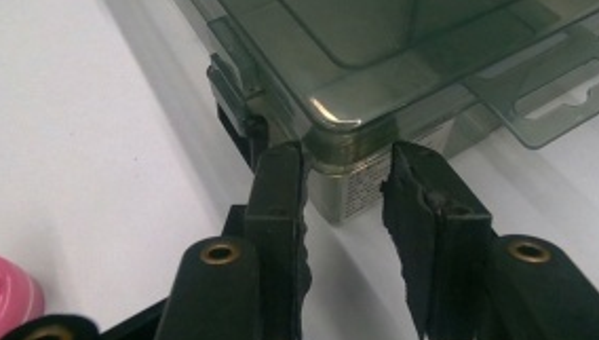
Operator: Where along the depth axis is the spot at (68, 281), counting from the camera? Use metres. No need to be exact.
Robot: 0.13 m
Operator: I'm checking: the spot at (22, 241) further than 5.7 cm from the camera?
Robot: yes
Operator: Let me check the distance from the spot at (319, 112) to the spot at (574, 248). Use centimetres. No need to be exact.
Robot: 8 cm
